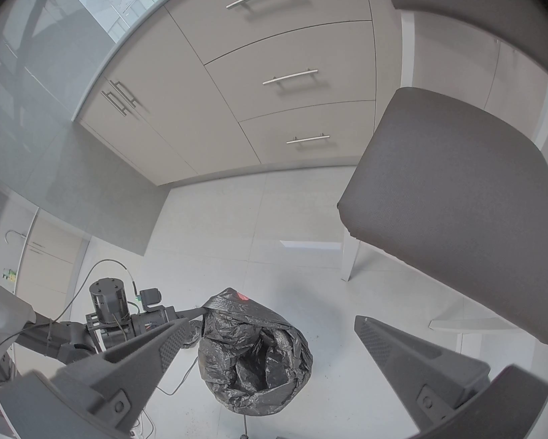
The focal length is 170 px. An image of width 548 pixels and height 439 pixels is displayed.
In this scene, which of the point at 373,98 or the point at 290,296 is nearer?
the point at 373,98

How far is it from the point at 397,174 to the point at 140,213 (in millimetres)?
1239

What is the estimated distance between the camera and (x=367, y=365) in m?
0.377

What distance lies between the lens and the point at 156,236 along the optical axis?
38.13 inches

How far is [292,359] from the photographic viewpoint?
0.271 m

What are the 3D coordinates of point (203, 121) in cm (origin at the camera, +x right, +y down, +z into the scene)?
(-26.1, -36.9, 57.9)

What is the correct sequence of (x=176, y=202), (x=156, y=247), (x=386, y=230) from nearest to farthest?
(x=386, y=230) → (x=156, y=247) → (x=176, y=202)

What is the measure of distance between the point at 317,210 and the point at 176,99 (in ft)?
2.197

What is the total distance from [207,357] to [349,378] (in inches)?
16.75

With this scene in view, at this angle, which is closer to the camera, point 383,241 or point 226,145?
point 383,241

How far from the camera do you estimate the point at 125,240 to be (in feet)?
2.685

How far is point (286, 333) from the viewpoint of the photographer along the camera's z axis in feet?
0.979

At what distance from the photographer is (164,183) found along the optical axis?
3.268ft

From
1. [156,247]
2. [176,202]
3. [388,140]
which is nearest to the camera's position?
[388,140]

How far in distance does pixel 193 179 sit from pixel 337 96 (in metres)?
0.912

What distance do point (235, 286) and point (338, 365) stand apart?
0.465 m

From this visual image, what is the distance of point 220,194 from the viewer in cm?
92.4

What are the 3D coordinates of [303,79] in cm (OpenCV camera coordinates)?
(8.2, -38.8, 40.6)

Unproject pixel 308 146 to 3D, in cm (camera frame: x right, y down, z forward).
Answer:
(13.0, -27.5, 62.5)

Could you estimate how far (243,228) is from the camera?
766mm

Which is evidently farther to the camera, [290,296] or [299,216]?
[299,216]

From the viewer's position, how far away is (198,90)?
0.463 metres

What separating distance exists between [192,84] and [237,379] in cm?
80.9
